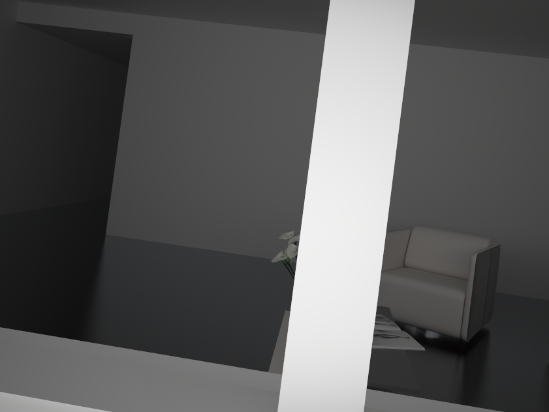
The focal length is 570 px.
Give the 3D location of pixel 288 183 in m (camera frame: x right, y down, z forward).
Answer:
(0.16, -0.25, 6.27)

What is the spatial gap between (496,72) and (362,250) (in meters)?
5.97

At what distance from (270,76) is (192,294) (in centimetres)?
271

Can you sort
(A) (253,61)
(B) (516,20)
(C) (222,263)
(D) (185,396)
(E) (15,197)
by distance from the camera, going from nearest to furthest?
(D) (185,396), (B) (516,20), (C) (222,263), (A) (253,61), (E) (15,197)

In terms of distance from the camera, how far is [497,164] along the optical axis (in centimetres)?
596

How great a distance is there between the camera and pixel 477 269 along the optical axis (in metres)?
4.00

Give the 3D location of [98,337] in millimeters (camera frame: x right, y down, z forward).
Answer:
(-999, 743, 3435)

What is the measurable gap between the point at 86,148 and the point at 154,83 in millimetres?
2934

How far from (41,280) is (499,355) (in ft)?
10.9

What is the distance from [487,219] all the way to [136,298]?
371 cm

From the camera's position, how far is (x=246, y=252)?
6395 mm

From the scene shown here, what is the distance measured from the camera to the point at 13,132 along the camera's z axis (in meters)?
6.91

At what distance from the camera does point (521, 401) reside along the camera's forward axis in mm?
3241

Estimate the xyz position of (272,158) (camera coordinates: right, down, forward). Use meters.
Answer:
(-0.02, -0.52, 6.27)

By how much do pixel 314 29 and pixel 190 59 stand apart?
144 cm

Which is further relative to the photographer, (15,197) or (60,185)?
(60,185)

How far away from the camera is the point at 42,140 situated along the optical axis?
7.58 m

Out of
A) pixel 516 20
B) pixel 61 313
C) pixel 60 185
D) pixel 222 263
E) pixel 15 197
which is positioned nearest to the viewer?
pixel 61 313

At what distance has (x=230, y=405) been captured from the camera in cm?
64

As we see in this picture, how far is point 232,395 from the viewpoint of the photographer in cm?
66

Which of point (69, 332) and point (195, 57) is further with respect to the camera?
point (195, 57)

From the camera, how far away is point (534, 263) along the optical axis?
6.00 meters
